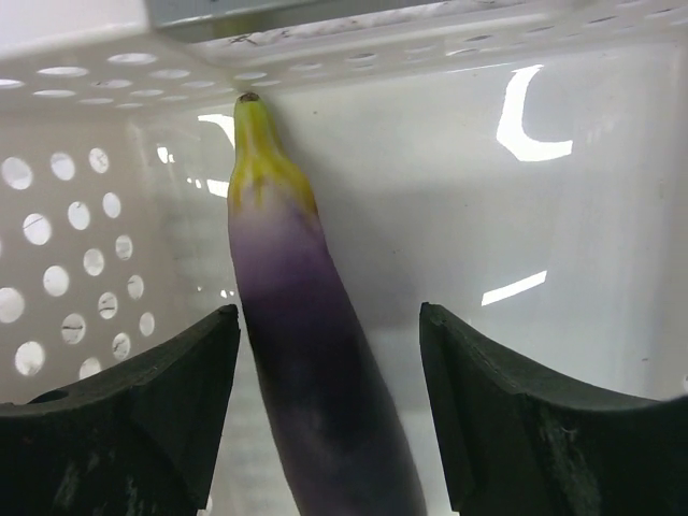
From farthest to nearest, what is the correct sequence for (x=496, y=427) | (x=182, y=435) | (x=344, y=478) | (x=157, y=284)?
(x=157, y=284) → (x=344, y=478) → (x=182, y=435) → (x=496, y=427)

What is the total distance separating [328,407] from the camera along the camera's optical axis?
126 mm

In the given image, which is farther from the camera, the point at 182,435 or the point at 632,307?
the point at 632,307

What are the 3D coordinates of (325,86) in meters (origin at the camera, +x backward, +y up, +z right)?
(-0.144, 0.060, -0.008)

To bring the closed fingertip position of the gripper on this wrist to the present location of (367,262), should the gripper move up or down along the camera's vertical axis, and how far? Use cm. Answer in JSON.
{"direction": "up", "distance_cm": 1.9}

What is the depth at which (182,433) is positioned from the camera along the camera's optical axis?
9.6 centimetres

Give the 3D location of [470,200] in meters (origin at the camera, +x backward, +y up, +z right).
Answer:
(-0.153, 0.022, 0.045)

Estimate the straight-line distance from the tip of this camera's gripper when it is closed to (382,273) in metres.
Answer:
0.029

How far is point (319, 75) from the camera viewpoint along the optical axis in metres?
0.126

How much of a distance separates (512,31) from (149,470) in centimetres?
12.5

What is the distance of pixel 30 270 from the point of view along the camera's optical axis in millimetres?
107

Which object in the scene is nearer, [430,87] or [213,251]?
[430,87]

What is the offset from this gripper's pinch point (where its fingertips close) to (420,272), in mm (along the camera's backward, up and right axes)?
(-14, 15, 34)

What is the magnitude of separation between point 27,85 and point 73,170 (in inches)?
1.49

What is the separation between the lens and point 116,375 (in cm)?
8.6

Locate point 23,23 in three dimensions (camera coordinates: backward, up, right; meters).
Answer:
(-0.067, 0.038, -0.052)

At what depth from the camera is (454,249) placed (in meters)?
0.160

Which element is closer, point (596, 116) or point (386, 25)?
point (386, 25)

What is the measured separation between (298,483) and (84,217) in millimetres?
105

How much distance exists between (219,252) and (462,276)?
95 mm

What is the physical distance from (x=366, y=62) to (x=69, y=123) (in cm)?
8.7

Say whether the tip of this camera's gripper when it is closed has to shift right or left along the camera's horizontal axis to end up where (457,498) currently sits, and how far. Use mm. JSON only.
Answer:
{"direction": "right", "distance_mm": 33}

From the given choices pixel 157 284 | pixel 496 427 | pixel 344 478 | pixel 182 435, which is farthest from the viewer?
pixel 157 284

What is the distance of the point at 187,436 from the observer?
0.099 metres

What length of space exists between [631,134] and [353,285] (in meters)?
0.111

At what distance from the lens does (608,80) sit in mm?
137

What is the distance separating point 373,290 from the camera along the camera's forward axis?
167 mm
